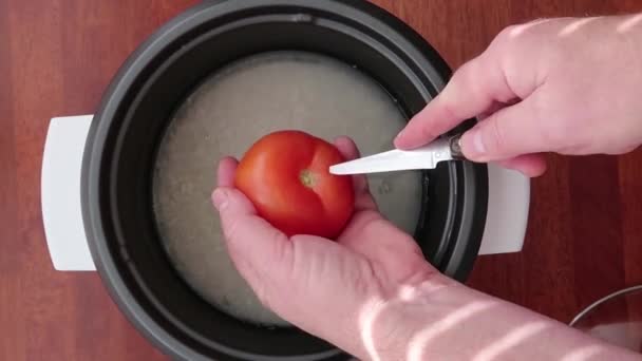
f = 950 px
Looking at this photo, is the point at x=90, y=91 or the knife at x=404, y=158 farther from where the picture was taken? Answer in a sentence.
Comparing how far the point at x=90, y=91 and the knife at x=404, y=158 are from the camera, the farther is the point at x=90, y=91.
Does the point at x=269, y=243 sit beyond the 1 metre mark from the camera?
No
